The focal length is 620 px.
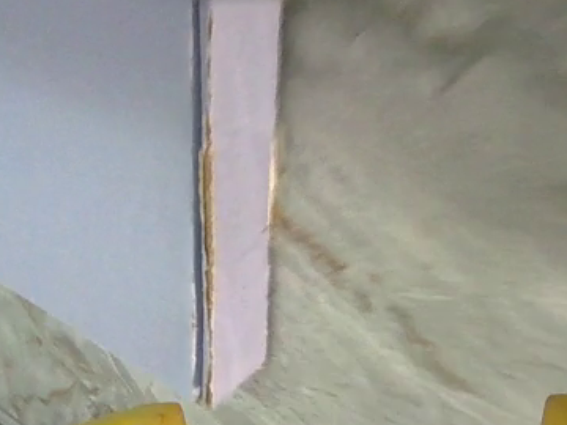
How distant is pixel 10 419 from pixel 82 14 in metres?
0.300

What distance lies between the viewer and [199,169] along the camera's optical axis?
0.171m

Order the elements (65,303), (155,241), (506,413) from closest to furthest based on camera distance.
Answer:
1. (506,413)
2. (155,241)
3. (65,303)

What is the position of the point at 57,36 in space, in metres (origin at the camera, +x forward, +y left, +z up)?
(0.191, 0.067, 0.053)

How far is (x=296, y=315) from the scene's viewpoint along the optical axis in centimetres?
21.2

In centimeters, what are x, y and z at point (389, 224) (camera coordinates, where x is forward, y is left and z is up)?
(17.7, -3.1, -0.3)

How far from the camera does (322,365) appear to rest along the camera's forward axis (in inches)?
8.34

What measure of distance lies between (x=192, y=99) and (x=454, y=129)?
0.224ft

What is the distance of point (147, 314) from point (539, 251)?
0.413 ft

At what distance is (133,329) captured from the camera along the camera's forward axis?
0.217m

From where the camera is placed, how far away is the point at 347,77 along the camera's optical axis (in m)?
0.171

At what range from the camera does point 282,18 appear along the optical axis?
0.178m

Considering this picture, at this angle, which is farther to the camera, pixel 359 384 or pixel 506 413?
pixel 359 384

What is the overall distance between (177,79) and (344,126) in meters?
0.048

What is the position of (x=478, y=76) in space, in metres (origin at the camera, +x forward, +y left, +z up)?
(0.147, -0.048, 0.034)

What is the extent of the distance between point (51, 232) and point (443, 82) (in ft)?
0.493

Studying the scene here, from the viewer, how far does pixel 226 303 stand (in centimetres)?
19.8

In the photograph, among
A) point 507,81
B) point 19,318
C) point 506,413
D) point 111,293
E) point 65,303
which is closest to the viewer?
point 507,81

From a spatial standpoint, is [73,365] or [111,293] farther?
[73,365]

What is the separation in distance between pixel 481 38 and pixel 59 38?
0.125m

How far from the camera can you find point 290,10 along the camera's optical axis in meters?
0.177

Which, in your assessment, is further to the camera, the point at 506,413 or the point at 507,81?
the point at 506,413

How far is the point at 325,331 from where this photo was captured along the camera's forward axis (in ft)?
0.677
